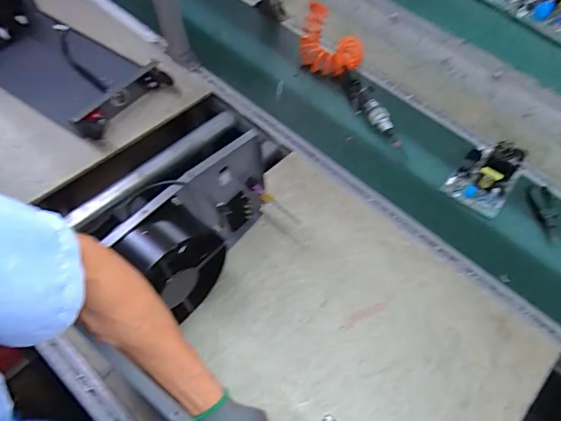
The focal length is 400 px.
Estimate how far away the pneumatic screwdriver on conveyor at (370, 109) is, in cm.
102.4
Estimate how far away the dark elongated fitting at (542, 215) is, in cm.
91.0
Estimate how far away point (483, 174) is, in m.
0.900
